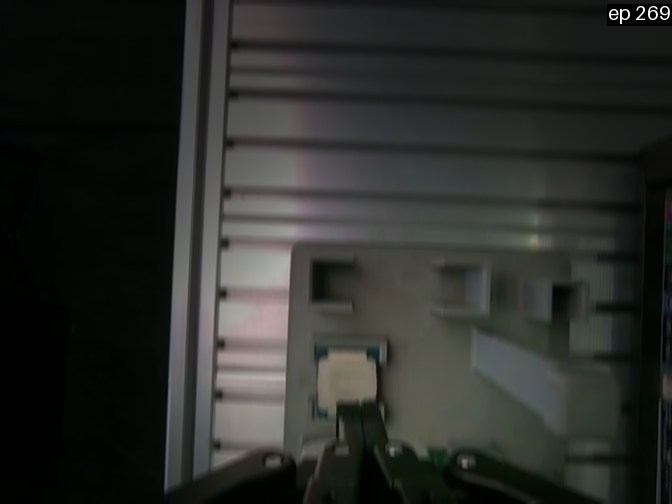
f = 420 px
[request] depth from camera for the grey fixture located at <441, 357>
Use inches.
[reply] ~12.6 in
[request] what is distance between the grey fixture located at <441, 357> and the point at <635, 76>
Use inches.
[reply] ~10.8 in
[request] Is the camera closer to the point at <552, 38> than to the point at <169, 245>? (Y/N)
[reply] Y
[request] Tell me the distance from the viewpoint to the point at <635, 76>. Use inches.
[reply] ~13.0 in
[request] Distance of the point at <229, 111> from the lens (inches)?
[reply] ~13.1 in
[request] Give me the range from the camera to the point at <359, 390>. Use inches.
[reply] ~12.0 in
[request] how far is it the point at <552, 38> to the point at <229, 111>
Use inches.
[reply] ~10.5 in
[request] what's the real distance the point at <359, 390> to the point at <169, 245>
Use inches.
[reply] ~39.3 in
